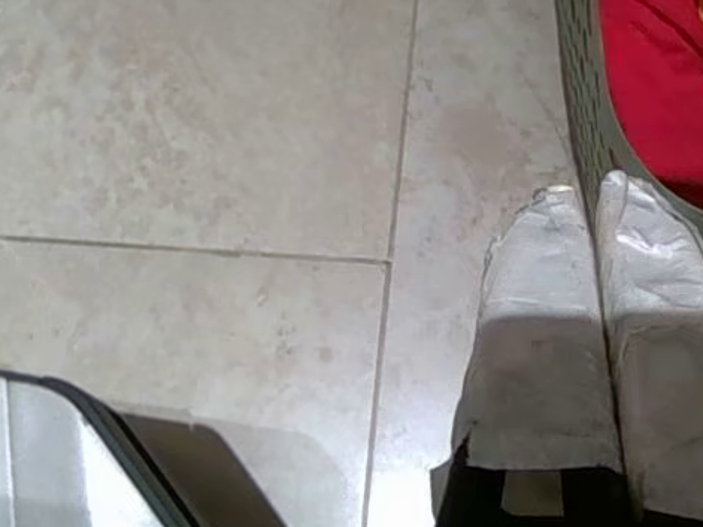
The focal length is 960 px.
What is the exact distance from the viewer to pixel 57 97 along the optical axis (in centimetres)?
79.6

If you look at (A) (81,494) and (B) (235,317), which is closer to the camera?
(A) (81,494)

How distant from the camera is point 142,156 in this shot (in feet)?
2.54

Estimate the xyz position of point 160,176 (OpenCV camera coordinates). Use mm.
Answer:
(-140, -67, 766)

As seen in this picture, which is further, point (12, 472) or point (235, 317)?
point (235, 317)

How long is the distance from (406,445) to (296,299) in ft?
0.44

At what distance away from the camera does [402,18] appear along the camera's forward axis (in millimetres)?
780

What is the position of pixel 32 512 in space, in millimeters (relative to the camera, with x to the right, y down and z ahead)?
(-135, 108, 447)

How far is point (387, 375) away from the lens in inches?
27.50

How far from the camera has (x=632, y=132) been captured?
598 mm

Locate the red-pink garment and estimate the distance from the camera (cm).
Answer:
(670,69), 59.5 cm

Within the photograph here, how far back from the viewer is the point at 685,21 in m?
0.59

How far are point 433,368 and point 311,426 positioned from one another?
0.10m

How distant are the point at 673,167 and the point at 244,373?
0.34 meters

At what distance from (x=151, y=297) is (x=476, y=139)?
26.9 centimetres

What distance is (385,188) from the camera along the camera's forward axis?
739 mm

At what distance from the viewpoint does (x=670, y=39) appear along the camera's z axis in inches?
23.25

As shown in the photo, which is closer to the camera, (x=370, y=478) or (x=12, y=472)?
(x=12, y=472)
